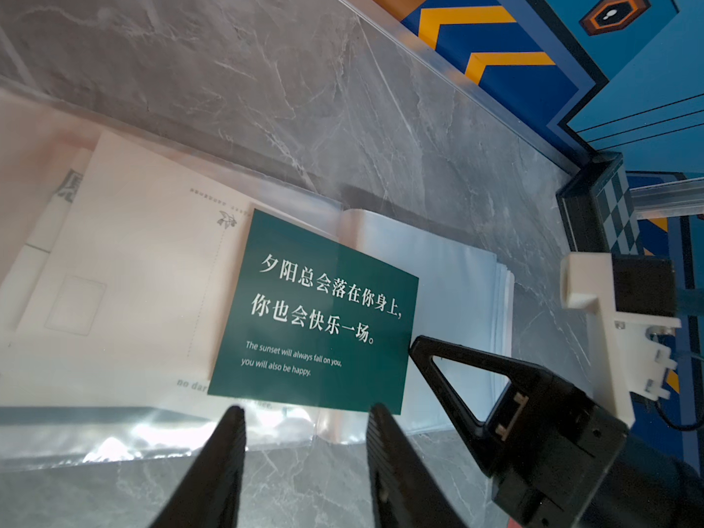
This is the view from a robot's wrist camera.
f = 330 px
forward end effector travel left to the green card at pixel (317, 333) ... 4 in
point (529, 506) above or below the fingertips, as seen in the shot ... below
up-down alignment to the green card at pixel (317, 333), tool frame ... 2 in down
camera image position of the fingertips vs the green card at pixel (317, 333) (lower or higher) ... lower
